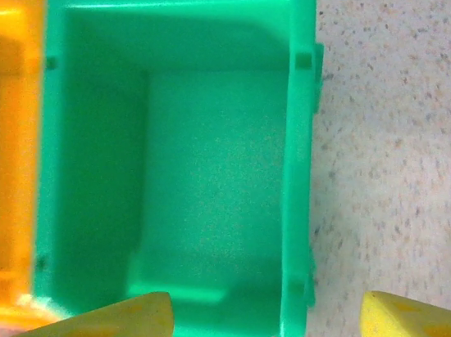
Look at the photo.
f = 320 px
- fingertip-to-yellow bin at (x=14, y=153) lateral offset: left: 181 millimeters
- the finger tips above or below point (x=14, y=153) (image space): below
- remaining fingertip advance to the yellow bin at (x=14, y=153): 149 millimeters
